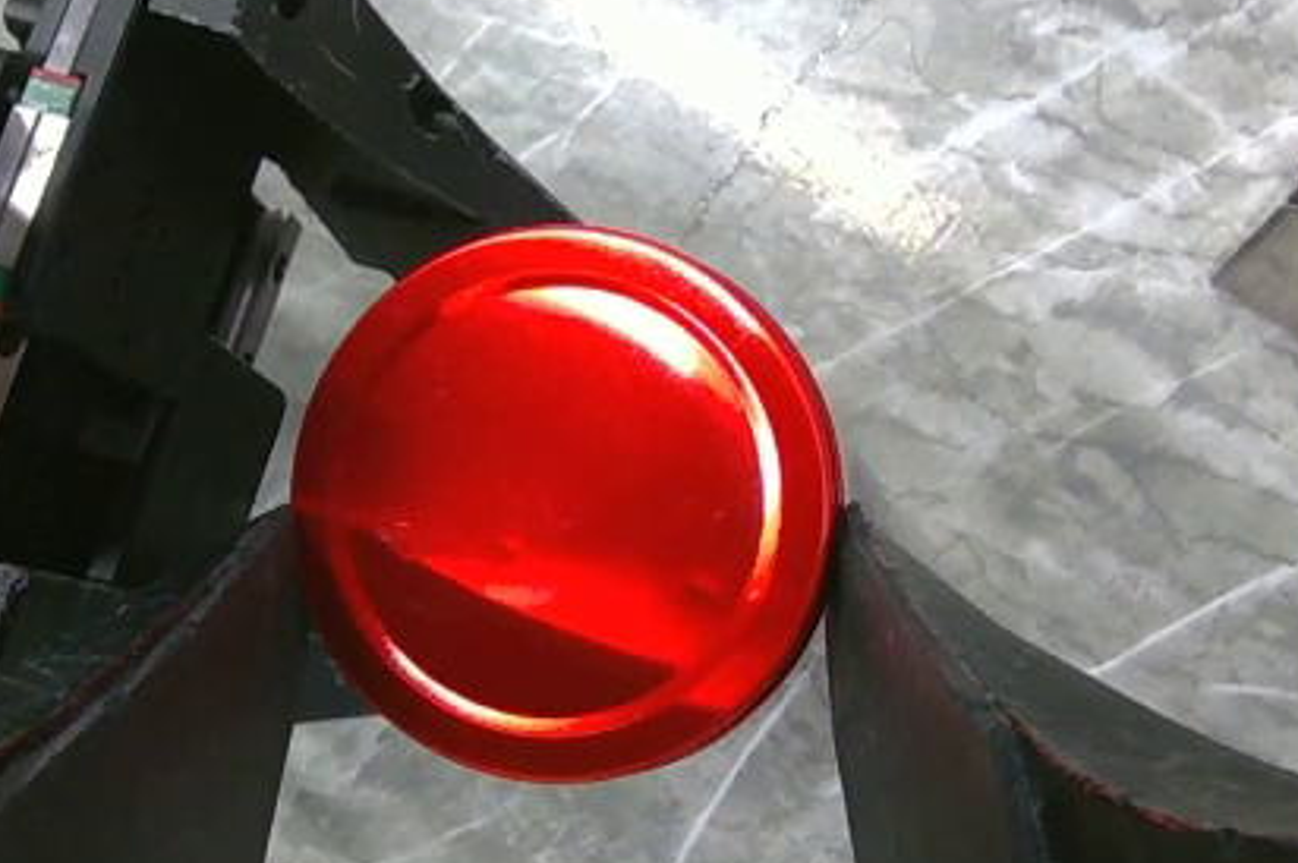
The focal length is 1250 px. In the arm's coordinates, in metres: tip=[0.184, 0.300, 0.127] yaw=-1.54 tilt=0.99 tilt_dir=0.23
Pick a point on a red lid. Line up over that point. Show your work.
Red lid: at (565, 496)
Where the gripper would land: (561, 550)
Gap right in the picture ~ 0.004 m
Gap up in the picture ~ 0.007 m
Picture right, in the arm's axes = (cos(yaw), sin(yaw)) = (cos(-1.54), sin(-1.54)) = (0.031, -1.000)
Picture up, in the arm's axes = (-sin(yaw), cos(yaw)) = (1.000, 0.031)
Move = gap right * picture right + gap up * picture up = 0.004 * (0.031, -1.000) + 0.007 * (1.000, 0.031) = (0.007, -0.004) m
New position = tip + move = (0.184, 0.300) + (0.007, -0.004) = (0.191, 0.296) m
Distance to move = sqrt(0.007**2 + (-0.004)**2) = 0.008 m
Lined up to begin with (within 0.02 m)? 0.008 < 0.02, so yes
